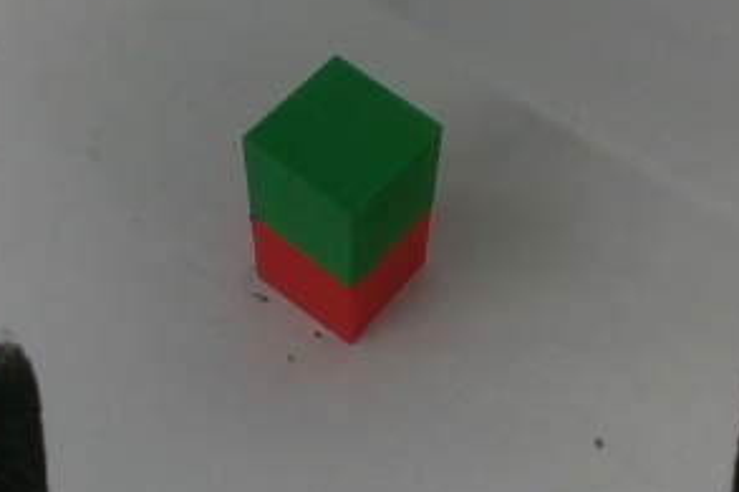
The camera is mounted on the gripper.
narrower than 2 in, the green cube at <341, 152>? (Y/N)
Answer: N
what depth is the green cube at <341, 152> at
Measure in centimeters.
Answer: Approx. 38.7 cm
